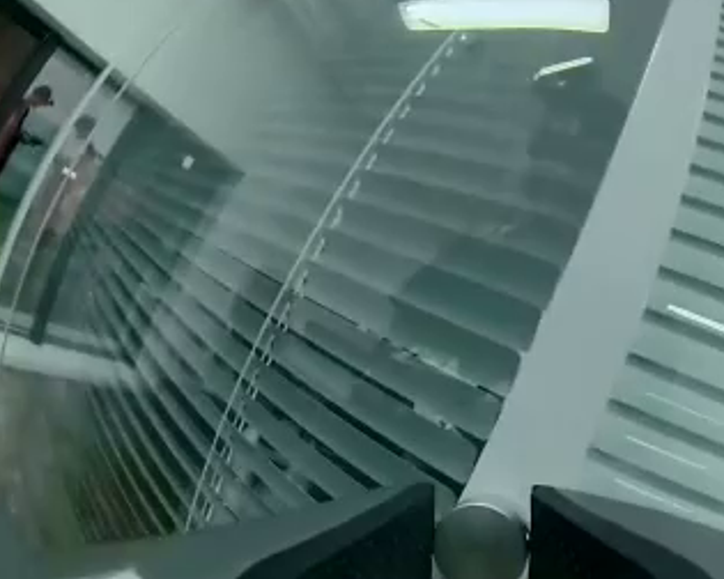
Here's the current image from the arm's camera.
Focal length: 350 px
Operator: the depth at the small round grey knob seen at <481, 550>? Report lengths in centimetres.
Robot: 9.4
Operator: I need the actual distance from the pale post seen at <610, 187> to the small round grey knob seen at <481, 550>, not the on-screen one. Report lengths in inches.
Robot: 5.8
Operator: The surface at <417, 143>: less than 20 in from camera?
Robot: yes
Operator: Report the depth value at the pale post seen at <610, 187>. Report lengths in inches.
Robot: 4.4
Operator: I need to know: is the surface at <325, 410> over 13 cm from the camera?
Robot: yes
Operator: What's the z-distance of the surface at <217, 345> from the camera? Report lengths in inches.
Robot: 10.2
